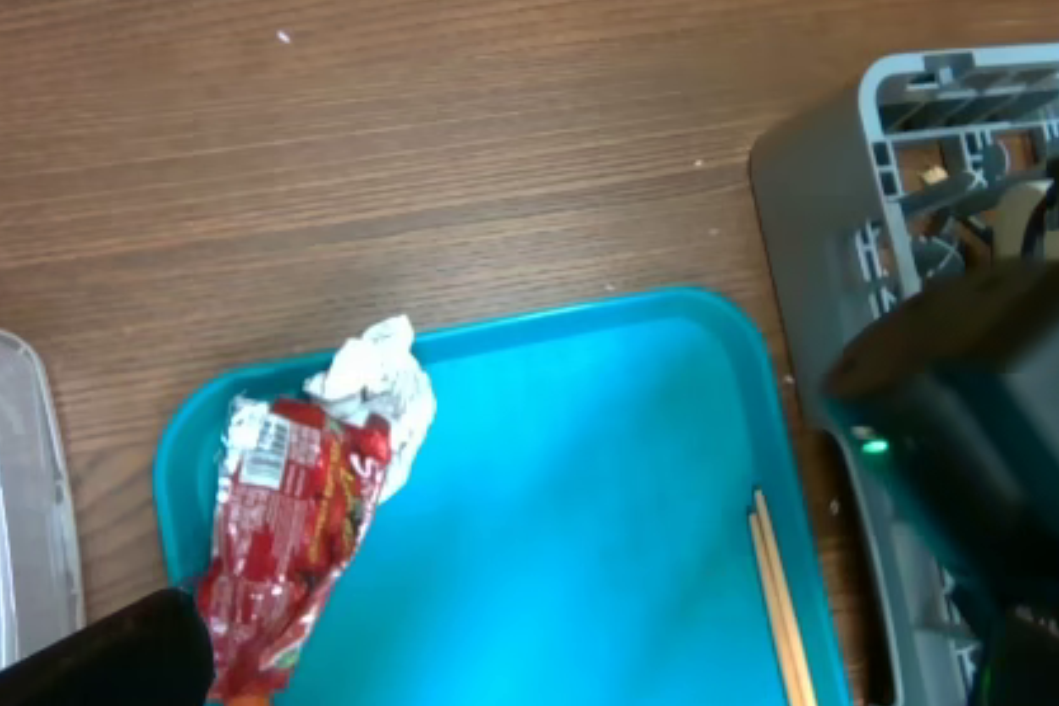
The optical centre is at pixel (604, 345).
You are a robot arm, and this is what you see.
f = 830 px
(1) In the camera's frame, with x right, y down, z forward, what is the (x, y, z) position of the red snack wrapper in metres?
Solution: (-0.128, 0.050, 0.359)
